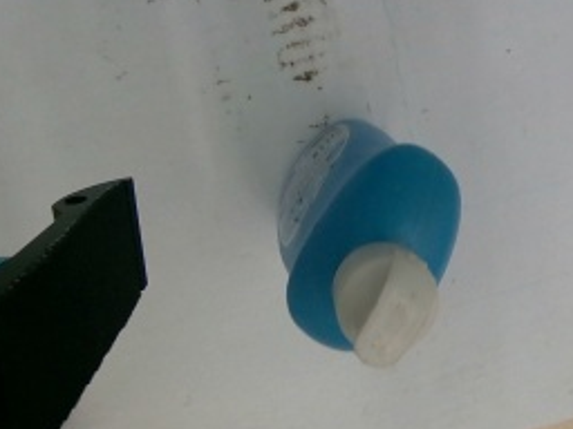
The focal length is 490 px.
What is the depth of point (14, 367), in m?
0.06
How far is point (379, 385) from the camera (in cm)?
36.6
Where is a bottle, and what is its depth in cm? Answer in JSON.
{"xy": [368, 204], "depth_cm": 16.9}
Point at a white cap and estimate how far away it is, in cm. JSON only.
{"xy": [386, 282], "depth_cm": 14.5}
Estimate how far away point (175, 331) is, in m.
0.34
